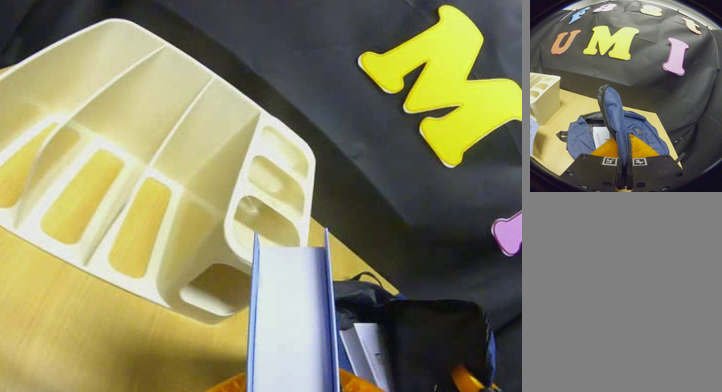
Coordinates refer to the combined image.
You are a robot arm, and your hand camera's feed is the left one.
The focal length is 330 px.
Operator: Say which is more distant from the camera: the cream plastic bookshelf seen at (134, 170) or the blue-edged book seen at (293, 380).
Robot: the cream plastic bookshelf
Operator: What depth would a depth sensor at the camera report for the spot at pixel (310, 138)? In centimeters, please.
Robot: 64.2cm
Operator: Report the depth value at the spot at pixel (92, 349). In centimeters, please.
Robot: 22.4cm
Operator: Work out whether the spot at pixel (69, 174) or the spot at pixel (340, 94) is the more distant one.
Robot: the spot at pixel (340, 94)
Operator: Quick one: depth of the spot at pixel (289, 214)? In centimeters, please.
Robot: 34.0cm
